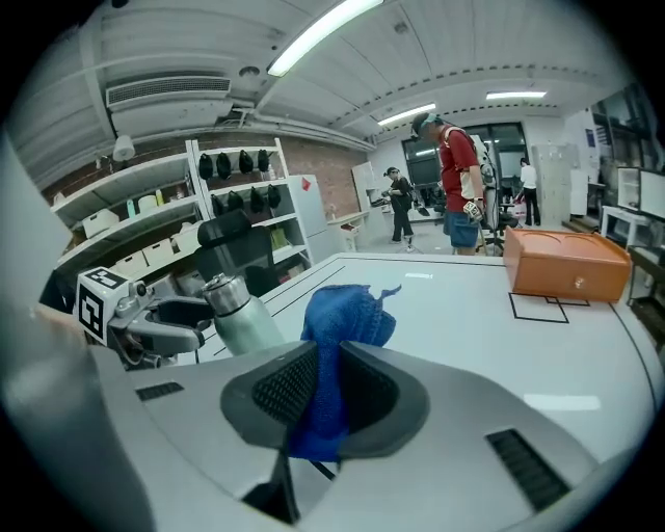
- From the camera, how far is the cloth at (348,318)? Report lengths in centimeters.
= 11.1
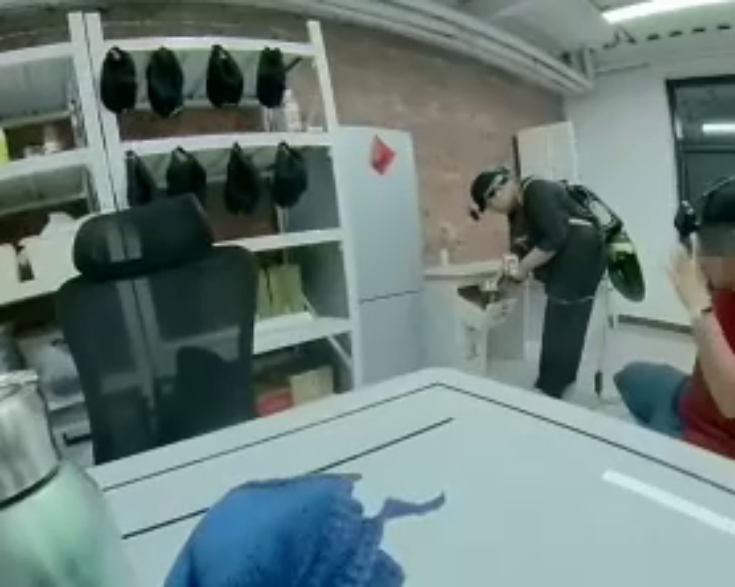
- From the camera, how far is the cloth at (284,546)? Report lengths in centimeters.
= 9.3
